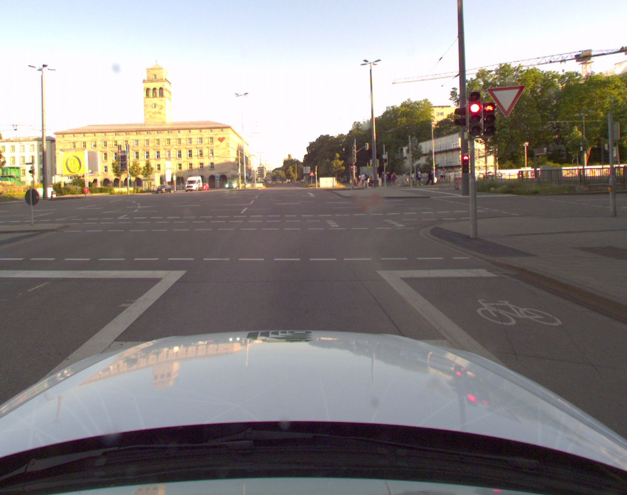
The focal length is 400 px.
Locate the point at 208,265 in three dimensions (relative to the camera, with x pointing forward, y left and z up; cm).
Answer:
(727, 195, -32)

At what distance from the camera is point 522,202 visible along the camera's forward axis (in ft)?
65.1

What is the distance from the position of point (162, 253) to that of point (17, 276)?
264 centimetres

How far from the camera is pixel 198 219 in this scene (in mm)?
15356

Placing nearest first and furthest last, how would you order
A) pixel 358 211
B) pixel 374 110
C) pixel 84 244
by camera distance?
1. pixel 84 244
2. pixel 358 211
3. pixel 374 110

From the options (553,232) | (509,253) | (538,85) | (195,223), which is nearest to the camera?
(509,253)

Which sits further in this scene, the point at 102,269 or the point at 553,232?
the point at 553,232

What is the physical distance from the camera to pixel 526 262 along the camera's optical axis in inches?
289

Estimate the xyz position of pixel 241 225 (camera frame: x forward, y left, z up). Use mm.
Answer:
(12929, 2398, 717)

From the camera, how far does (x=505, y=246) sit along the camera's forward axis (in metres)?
9.10

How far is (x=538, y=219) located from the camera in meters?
13.9

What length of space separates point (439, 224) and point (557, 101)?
81008mm

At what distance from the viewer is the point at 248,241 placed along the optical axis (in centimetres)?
1001

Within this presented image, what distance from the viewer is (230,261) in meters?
7.56

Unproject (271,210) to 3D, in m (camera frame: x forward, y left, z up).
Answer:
(18.32, 2.04, 1.69)

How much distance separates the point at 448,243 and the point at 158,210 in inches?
581

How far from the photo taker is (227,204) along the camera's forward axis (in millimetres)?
22803

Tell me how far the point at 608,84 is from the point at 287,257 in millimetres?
78760

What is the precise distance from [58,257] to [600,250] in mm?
10920

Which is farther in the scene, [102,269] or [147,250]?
[147,250]

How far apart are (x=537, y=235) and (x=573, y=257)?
2.86 meters

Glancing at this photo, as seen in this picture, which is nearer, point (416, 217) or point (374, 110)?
point (416, 217)

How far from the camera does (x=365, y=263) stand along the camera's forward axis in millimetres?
7623
